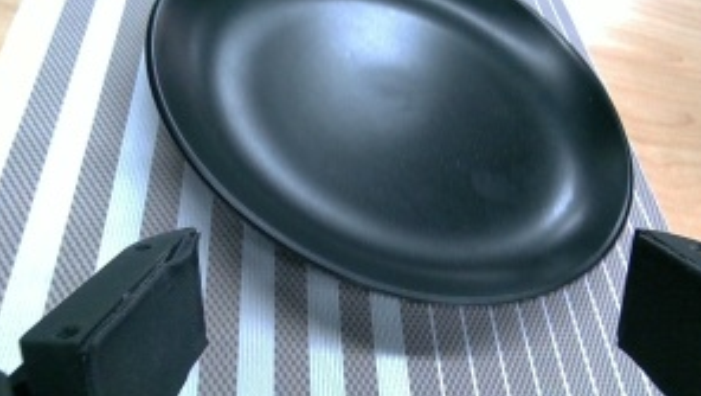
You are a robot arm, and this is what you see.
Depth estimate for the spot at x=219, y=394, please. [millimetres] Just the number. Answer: 151
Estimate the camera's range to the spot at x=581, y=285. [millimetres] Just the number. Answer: 213
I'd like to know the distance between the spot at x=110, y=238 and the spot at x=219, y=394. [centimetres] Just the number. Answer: 6.3
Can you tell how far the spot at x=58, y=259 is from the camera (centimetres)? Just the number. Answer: 16.1
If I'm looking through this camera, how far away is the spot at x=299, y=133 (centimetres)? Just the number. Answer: 21.1
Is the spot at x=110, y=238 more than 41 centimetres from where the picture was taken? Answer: No
